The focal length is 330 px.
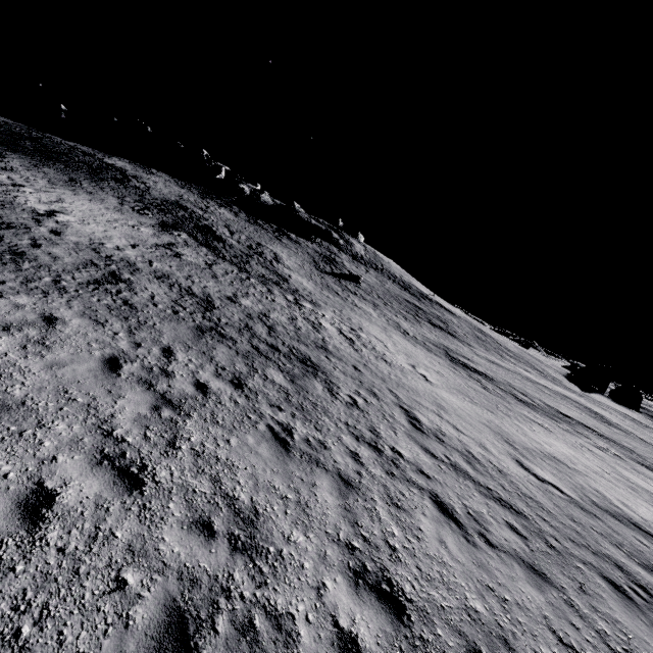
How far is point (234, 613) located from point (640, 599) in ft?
30.0

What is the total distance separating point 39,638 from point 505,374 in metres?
37.2

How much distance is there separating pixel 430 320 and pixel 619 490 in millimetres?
32478

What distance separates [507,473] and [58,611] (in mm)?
11620

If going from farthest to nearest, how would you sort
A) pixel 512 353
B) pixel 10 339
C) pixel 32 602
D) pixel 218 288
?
pixel 512 353 > pixel 218 288 > pixel 10 339 > pixel 32 602

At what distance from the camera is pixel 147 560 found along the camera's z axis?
384 cm

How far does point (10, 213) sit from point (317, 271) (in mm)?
27690

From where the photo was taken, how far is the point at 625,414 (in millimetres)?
51219

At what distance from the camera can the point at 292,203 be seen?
249ft

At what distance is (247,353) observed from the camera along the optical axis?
1117 cm

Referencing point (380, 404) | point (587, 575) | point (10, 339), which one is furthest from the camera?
point (380, 404)

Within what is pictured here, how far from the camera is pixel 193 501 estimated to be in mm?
4824

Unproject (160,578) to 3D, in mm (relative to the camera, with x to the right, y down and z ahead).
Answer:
(-1891, 2869, 3725)

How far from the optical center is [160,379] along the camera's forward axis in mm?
7555

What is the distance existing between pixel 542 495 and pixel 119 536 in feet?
37.9

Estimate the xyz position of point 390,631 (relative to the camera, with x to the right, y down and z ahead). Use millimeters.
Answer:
(830, 3964, 4250)

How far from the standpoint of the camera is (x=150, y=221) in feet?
86.9

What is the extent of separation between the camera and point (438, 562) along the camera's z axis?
18.7 ft

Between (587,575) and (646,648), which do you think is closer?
(646,648)

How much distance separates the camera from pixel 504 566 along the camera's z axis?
20.8 ft

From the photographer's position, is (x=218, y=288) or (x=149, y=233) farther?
(x=149, y=233)

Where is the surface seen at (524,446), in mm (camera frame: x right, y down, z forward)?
(8837, 5339, 14539)

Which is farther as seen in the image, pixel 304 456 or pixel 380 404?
pixel 380 404
